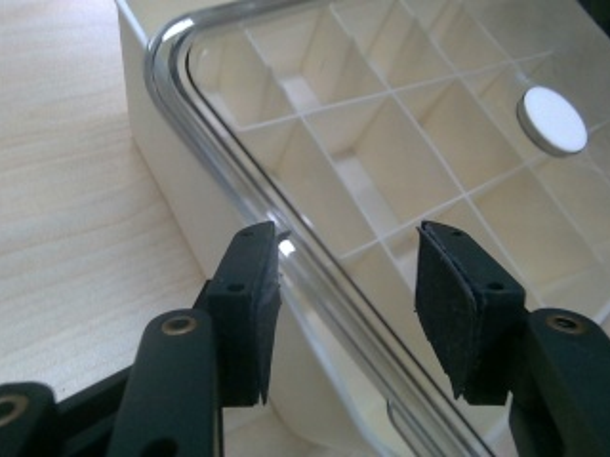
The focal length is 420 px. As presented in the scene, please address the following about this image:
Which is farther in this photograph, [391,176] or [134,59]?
[391,176]

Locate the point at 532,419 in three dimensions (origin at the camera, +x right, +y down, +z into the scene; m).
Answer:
(0.036, 0.030, 0.064)

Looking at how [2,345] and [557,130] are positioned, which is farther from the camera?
[557,130]

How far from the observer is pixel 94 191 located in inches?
7.13

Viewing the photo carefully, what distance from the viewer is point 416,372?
8.9cm

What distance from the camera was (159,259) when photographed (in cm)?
17.8

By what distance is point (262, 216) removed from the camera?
3.77 inches

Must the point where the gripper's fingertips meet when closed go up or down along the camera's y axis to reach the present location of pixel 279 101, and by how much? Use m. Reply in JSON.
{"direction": "up", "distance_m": 0.063}

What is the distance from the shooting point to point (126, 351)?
159mm

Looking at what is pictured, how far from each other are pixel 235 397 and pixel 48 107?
178 mm

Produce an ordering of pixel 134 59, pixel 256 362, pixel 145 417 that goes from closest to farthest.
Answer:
pixel 145 417, pixel 256 362, pixel 134 59

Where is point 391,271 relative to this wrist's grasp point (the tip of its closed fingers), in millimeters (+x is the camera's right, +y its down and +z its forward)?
(23, 9, 49)

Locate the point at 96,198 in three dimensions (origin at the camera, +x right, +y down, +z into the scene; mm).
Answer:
(-90, -13, 180)

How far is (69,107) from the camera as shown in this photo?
0.635ft

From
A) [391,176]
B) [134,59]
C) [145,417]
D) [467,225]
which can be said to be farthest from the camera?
[391,176]

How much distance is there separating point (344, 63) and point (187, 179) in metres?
0.118

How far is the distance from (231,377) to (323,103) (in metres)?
0.195

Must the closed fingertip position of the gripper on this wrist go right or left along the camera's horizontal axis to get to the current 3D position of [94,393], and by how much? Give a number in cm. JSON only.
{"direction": "left", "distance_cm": 4.3}

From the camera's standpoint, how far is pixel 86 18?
21.9cm

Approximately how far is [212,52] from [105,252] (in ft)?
0.356

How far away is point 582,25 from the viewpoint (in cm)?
27.2

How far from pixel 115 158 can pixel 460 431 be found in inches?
6.93

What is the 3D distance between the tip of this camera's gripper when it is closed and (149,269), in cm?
9.9

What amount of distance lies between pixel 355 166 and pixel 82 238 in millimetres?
142

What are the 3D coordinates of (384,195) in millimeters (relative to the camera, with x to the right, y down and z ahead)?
(44, -18, 229)

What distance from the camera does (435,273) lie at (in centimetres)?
8.6

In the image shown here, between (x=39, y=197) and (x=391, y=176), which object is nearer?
(x=39, y=197)
